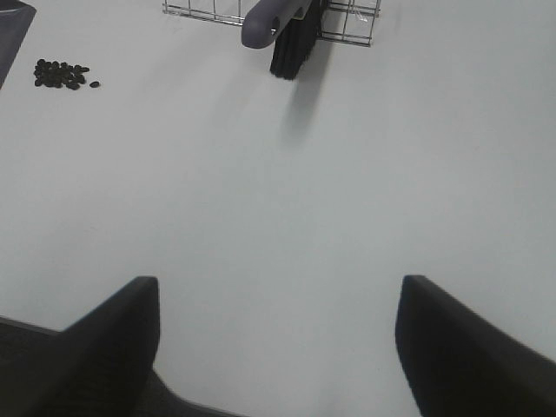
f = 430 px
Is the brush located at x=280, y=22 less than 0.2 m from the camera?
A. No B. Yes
A
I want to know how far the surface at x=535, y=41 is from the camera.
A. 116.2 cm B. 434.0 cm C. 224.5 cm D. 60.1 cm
D
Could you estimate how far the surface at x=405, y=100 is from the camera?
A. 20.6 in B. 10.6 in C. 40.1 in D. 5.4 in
A
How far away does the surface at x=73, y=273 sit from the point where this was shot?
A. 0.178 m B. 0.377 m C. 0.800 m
B
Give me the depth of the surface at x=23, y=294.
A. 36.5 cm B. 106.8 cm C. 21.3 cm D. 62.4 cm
A
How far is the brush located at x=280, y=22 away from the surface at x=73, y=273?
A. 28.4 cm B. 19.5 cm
A
